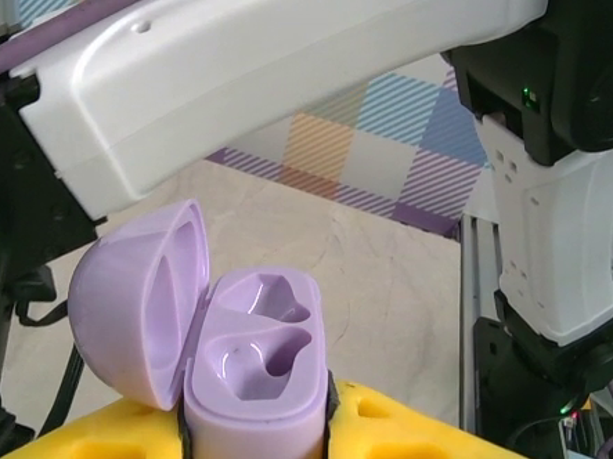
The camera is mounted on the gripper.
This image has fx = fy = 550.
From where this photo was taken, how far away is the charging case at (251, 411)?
Around 68 mm.

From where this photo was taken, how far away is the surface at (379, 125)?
Around 739 mm.

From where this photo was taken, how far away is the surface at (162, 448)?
Around 66 mm.

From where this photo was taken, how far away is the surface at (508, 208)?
Around 331 mm.

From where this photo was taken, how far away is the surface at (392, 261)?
Around 653 mm.

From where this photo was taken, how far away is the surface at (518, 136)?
Around 274 mm.

